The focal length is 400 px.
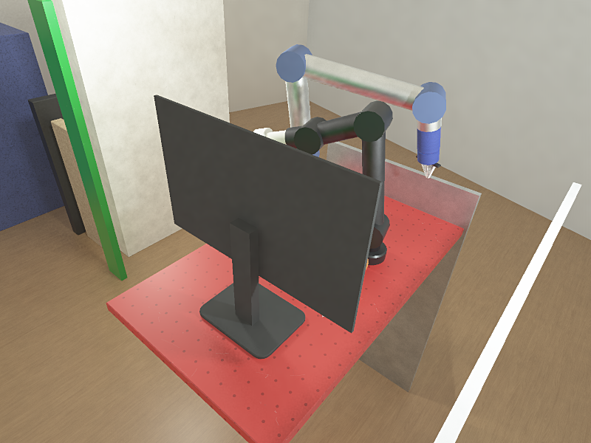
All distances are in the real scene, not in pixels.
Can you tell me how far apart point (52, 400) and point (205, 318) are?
1282mm

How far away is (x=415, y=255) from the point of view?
119.2 centimetres

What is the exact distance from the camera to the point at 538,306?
7.666 feet

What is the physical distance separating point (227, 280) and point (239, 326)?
16.8cm

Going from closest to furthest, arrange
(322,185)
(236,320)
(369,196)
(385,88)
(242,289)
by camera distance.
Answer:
1. (369,196)
2. (322,185)
3. (242,289)
4. (236,320)
5. (385,88)

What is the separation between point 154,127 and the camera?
2289mm

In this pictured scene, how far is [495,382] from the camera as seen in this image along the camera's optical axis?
1914 mm

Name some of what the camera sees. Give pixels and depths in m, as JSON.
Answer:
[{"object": "monitor", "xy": [272, 227], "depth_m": 0.771}]

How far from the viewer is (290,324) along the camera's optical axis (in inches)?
37.39

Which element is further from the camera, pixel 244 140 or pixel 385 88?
pixel 385 88

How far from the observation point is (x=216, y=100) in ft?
8.416

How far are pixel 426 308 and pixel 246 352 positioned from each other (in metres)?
0.917

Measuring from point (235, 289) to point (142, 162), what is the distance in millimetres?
1666

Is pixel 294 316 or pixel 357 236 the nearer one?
pixel 357 236

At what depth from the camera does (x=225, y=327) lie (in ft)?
3.065

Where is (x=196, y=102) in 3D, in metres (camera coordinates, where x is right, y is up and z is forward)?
(-0.604, 0.721, 2.449)

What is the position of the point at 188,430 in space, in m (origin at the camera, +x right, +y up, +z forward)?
(-0.443, -0.866, 1.672)

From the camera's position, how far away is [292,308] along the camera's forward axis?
991mm
